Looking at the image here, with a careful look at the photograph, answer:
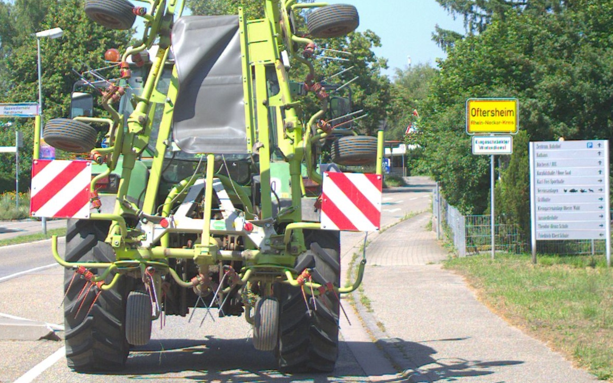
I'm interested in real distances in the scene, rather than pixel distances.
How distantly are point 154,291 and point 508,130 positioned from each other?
20.5 meters

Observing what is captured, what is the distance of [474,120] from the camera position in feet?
132

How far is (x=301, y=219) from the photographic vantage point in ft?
43.4

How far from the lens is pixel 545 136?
39848 millimetres

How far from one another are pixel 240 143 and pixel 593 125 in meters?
27.9

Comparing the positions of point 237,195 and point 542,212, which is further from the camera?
point 542,212

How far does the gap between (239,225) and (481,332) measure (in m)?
6.71

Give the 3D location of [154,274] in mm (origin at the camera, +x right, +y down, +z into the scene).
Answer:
(-1086, 591, 12918)

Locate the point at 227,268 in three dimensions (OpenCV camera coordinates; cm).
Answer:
(-57, 56, 1319)

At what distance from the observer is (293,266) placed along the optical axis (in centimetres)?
1315

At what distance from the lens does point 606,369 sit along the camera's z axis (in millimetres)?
14892

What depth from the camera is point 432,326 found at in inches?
818

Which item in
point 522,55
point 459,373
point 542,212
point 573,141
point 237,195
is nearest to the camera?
point 237,195

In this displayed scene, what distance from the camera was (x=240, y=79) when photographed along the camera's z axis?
12683mm

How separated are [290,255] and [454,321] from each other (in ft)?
28.2

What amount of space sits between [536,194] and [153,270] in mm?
23614

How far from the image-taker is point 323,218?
14.4 meters

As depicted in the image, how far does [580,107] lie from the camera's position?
40083 millimetres

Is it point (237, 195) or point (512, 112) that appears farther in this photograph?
point (512, 112)

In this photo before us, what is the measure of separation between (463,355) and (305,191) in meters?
4.47

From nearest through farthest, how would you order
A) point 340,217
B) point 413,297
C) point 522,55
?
point 340,217 → point 413,297 → point 522,55

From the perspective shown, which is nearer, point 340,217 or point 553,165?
point 340,217

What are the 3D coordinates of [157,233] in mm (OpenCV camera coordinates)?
(-1087, 308, 13176)
